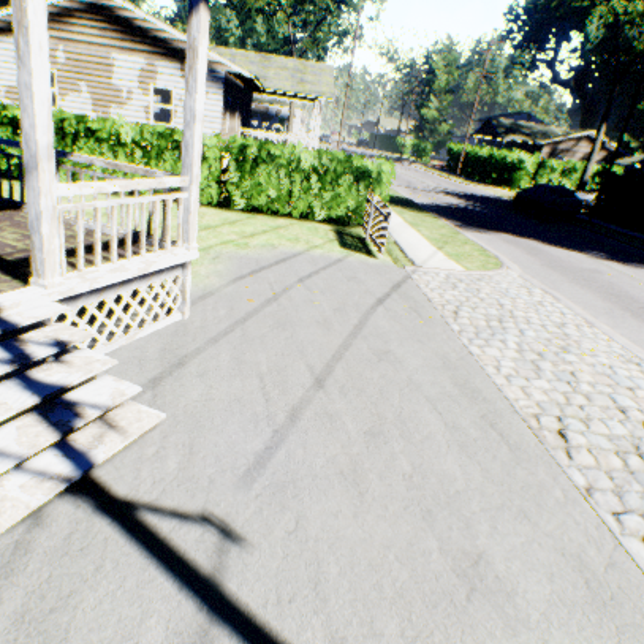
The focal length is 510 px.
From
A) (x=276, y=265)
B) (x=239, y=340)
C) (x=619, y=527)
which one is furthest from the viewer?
(x=276, y=265)

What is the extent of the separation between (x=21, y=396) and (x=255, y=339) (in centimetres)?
370

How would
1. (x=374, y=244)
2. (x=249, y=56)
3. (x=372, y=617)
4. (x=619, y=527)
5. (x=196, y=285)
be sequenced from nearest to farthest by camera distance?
(x=372, y=617), (x=619, y=527), (x=196, y=285), (x=374, y=244), (x=249, y=56)

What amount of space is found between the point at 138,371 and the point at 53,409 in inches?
65.9

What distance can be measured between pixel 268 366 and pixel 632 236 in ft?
83.9

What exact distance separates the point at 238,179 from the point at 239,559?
1420 cm

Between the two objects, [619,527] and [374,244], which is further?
[374,244]

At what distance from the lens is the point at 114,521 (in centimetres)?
374

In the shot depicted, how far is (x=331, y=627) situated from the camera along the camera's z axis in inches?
127

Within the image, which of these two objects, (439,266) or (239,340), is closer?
(239,340)

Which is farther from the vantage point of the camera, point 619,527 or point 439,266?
point 439,266

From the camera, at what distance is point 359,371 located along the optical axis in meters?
6.99

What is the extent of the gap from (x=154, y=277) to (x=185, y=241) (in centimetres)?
77

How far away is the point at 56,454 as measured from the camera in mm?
4049

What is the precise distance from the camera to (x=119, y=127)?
50.8 feet

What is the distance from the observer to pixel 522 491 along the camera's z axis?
502cm

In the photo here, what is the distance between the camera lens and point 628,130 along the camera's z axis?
267ft

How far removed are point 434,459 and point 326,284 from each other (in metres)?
5.94

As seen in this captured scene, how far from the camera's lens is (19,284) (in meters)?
5.29

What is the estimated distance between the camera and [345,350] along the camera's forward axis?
24.9ft

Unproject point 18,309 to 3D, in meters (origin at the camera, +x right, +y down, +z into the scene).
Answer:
(-2.91, -0.11, 4.67)

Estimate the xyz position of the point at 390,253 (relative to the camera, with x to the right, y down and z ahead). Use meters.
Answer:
(1.82, -1.83, 14.21)

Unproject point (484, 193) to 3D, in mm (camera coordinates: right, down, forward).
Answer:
(11886, -9333, 38946)
